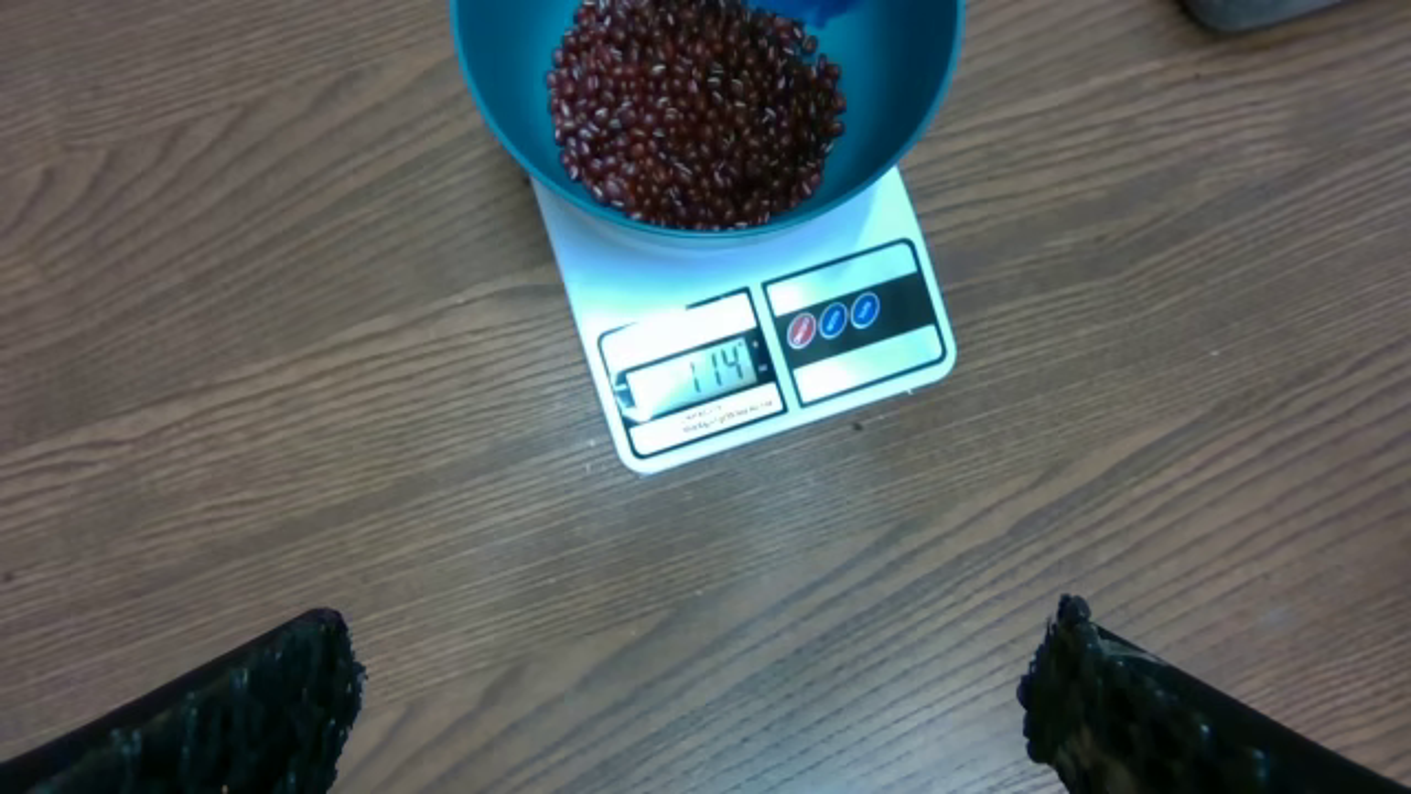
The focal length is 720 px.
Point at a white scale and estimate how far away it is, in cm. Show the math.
Location: (757, 334)
Edge pixels: (581, 332), (918, 229)
Apparent span = √((918 − 581)² + (332 − 229)²) = 352 px
Physical span ≈ 15.0 cm
Depth = focal length × physical span ÷ apparent span = 720 × 15.0 ÷ 352 = 30.7 cm
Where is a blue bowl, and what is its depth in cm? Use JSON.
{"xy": [889, 40], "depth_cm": 27.2}
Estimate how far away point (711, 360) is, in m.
0.302
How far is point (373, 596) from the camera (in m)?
0.308
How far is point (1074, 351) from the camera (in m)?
0.324
